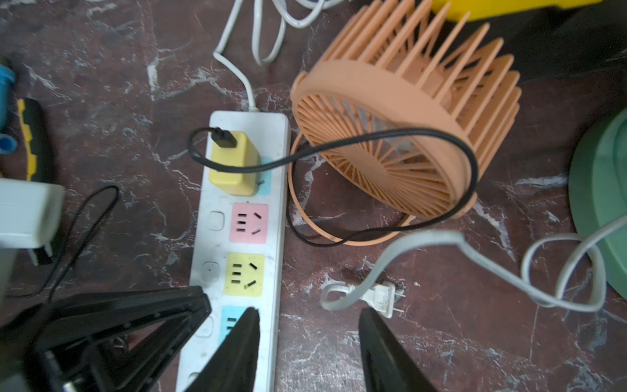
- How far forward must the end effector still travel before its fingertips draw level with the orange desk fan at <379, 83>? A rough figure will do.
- 2in.
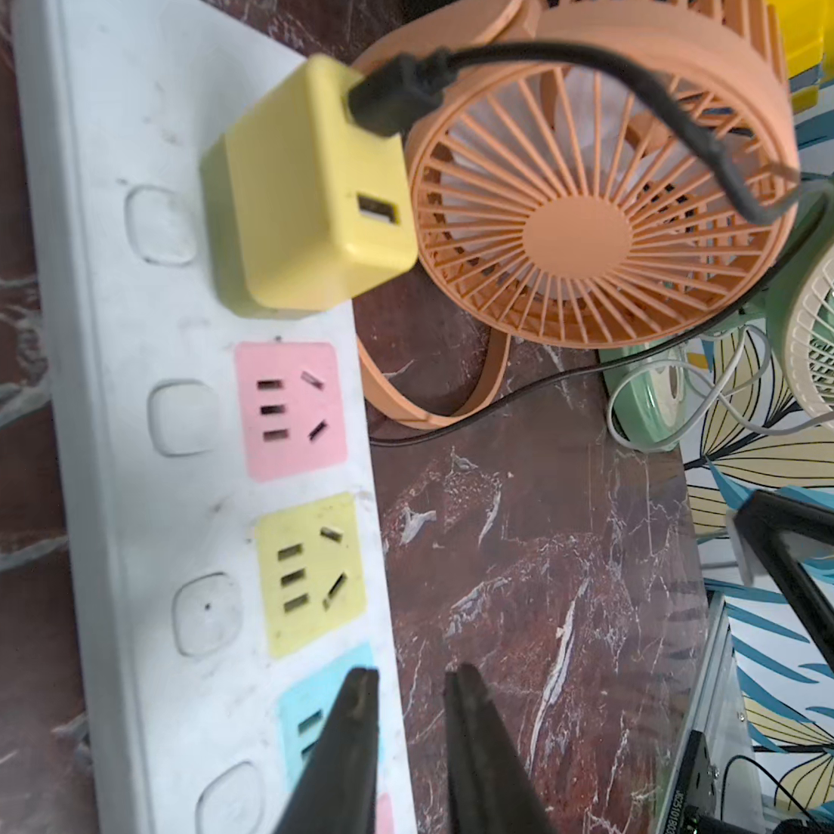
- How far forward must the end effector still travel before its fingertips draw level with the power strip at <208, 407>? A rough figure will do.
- 2in.
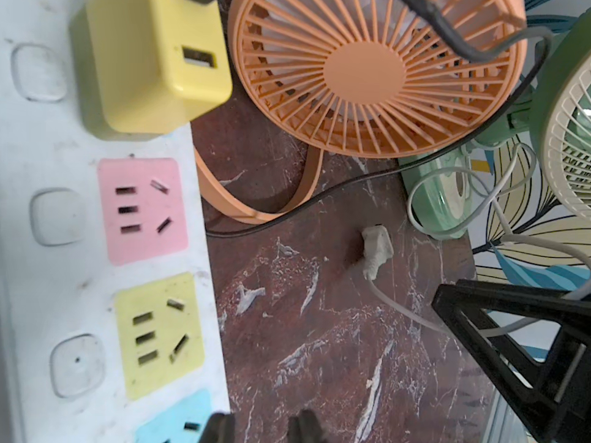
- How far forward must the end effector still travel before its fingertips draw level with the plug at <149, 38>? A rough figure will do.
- 2in.
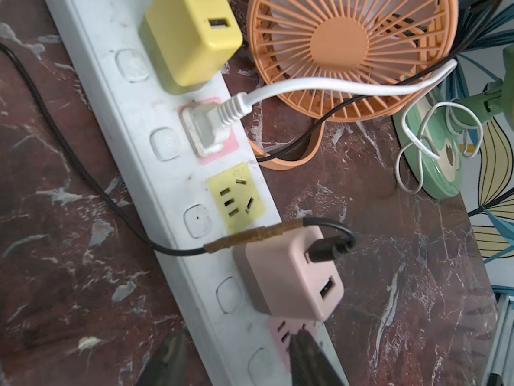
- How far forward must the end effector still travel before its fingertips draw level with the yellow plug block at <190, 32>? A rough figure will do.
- 3in.
